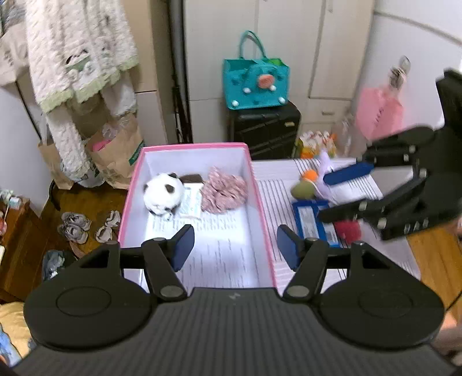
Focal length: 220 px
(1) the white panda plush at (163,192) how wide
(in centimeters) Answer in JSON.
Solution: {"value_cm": 8.0}
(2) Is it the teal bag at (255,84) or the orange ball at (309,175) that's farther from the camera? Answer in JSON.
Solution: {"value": "teal bag"}
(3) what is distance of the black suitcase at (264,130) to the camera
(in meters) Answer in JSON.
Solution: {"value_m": 0.975}
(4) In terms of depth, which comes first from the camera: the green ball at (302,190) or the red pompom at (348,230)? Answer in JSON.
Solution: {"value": "red pompom"}
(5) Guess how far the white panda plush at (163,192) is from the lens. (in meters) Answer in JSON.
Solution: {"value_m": 0.354}
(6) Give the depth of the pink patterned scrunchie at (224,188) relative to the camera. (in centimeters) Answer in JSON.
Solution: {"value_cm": 40.6}
